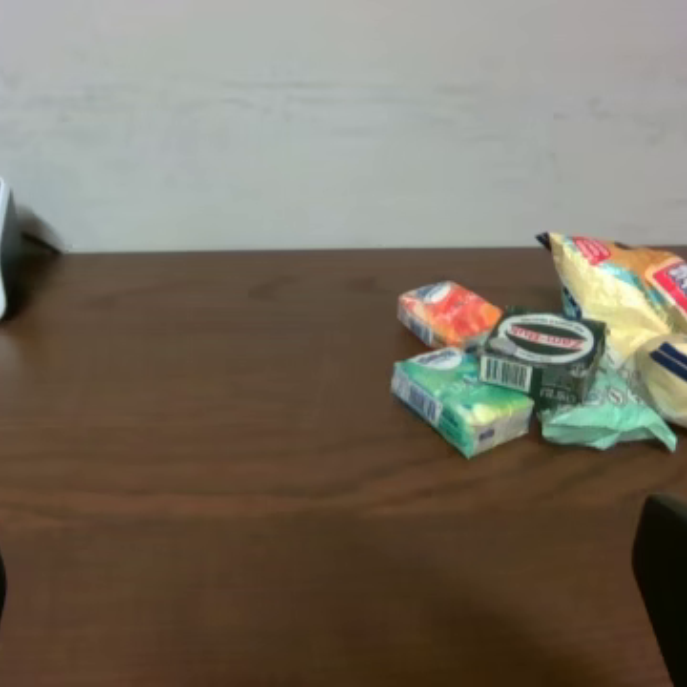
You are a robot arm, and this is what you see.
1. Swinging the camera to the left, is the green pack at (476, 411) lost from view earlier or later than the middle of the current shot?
Earlier.
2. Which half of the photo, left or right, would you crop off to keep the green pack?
Left.
